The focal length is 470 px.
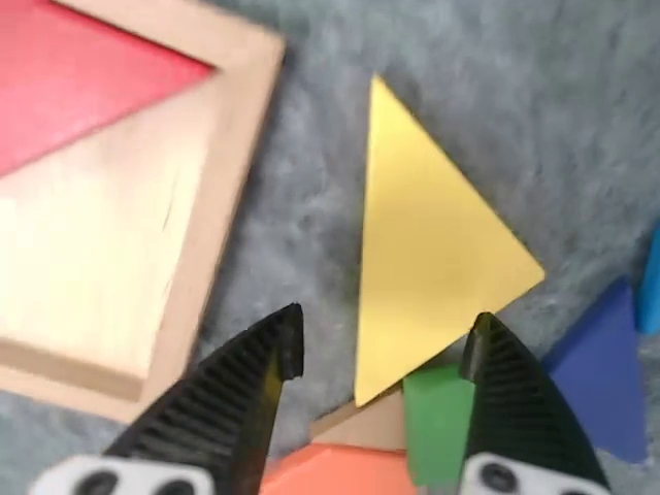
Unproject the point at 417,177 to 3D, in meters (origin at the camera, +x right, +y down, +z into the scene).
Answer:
(0.023, -0.016, 0.116)

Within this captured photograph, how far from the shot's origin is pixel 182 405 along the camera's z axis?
8.8 cm

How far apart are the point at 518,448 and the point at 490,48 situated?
8.4 cm

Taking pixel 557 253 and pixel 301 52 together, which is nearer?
pixel 301 52

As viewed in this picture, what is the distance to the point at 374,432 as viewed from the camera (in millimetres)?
153

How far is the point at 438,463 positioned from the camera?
14.9cm

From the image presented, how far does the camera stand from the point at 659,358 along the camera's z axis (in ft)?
0.474

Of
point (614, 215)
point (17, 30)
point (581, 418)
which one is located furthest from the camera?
point (581, 418)

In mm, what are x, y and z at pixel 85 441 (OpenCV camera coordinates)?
(-85, 71, 167)

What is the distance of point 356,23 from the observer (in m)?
0.106

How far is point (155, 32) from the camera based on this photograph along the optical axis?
0.324 feet

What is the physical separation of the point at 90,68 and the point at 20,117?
0.021 meters

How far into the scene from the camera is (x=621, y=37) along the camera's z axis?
106 mm

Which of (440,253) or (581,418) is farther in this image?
(581,418)

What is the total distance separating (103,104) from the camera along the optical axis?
0.345ft

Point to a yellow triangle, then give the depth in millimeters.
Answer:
(433, 268), 127 millimeters

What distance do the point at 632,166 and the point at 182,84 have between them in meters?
0.111

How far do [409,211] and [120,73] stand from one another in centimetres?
7.4
